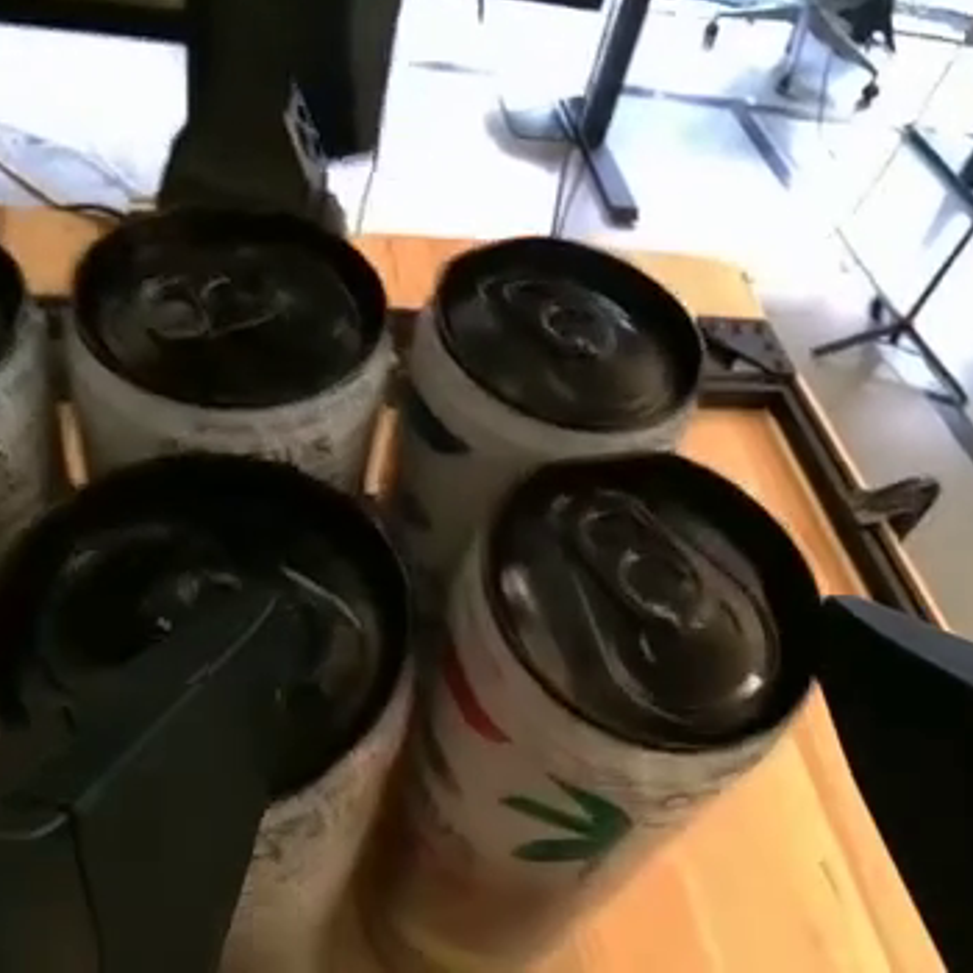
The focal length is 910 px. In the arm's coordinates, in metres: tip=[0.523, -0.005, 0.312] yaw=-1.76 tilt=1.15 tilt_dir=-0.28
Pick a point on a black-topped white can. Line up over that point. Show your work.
Black-topped white can: pixel (657, 626)
Where the gripper would land: (528, 732)
Gap right in the image ≈ 0.018 m
Gap up in the image ≈ 0.014 m
Image right, in the arm's axes = (cos(yaw), sin(yaw)) = (cos(-1.76), sin(-1.76)) = (-0.188, -0.982)
Image up, in the arm's axes = (-sin(yaw), cos(yaw)) = (0.982, -0.188)
Move = gap right × image right + gap up × image up = 0.018 × (-0.188, -0.982) + 0.014 × (0.982, -0.188) = (0.010, -0.020) m
Goal = tip + move = (0.523, -0.005) + (0.010, -0.020) = (0.533, -0.025) m
Distance to move = √(0.010² + (-0.020)²) = 0.022 m
Lined up before moving (within 0.02 m)? 0.022 ≥ 0.02, so no
